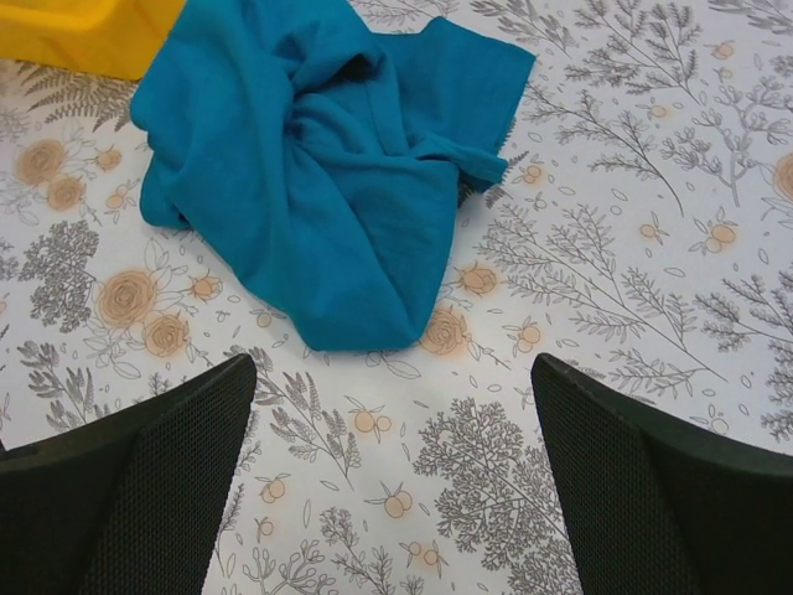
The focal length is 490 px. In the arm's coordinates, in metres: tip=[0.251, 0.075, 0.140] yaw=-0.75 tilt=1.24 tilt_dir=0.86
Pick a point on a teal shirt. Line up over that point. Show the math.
Teal shirt: pixel (315, 141)
Spot straight below the gripper: (417, 421)
Error right in the image ≈ -0.055 m
Error up in the image ≈ 0.151 m
Image right, in the arm's axes = (cos(yaw), sin(yaw)) = (cos(-0.75), sin(-0.75)) = (0.732, -0.682)
Image up, in the arm's axes = (-sin(yaw), cos(yaw)) = (0.682, 0.732)
Move = error right × image right + error up × image up = -0.055 × (0.732, -0.682) + 0.151 × (0.682, 0.732) = (0.063, 0.148) m
New position = tip + move = (0.251, 0.075) + (0.063, 0.148) = (0.314, 0.223) m
Distance to move = √(0.063² + 0.148²) = 0.161 m
Lined up before the move (within 0.02 m)? 0.161 ≥ 0.02, so no
